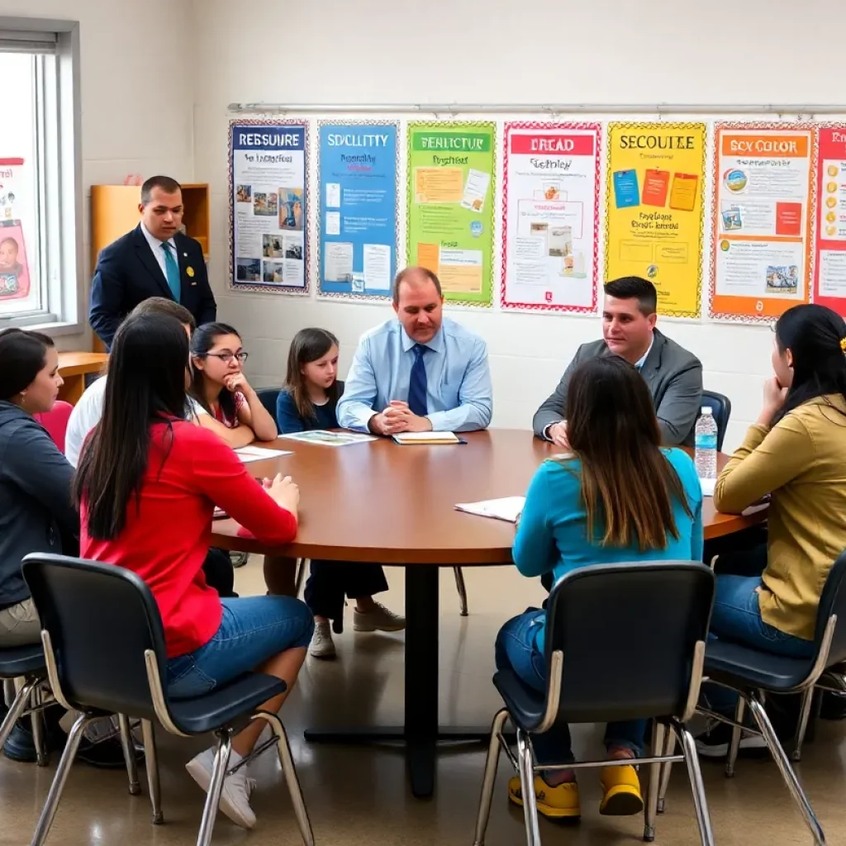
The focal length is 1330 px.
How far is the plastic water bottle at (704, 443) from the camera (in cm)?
387.3
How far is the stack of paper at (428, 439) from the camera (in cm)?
437.1
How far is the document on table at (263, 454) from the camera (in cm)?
403.1
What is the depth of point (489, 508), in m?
3.38
